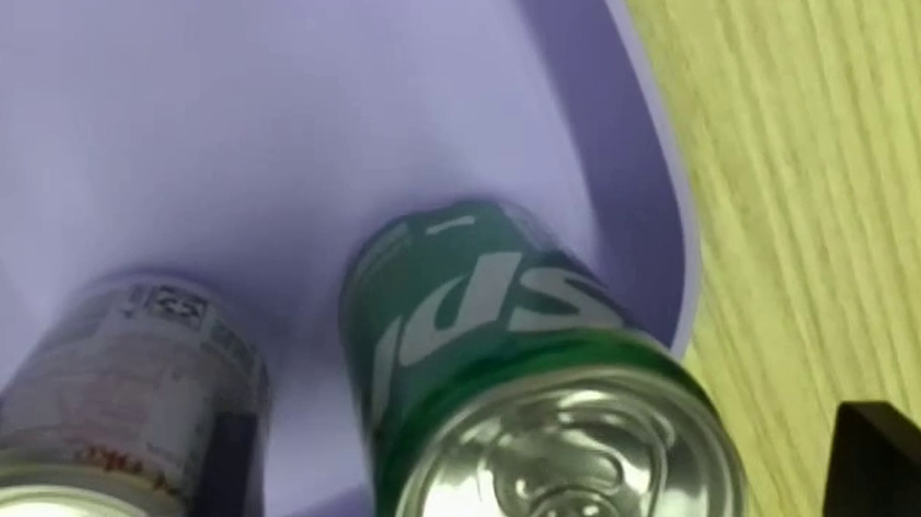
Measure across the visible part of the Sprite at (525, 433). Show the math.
True span ~ 5.1 cm
Opposite edges: (375, 511), (672, 358)
Span in pixels = sqrt((672 - 375)**2 + (511 - 358)**2) = 334 px
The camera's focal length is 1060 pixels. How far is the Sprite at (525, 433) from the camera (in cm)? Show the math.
Distance = focal length * true span / span in pixels = 1060 * 5.1 / 334 = 16.2 cm
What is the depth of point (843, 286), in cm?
26.2
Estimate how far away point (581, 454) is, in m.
0.157
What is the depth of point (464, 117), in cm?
24.3
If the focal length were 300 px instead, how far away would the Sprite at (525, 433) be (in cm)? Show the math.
Distance = focal length * true span / span in pixels = 300 * 5.1 / 334 = 4.6 cm
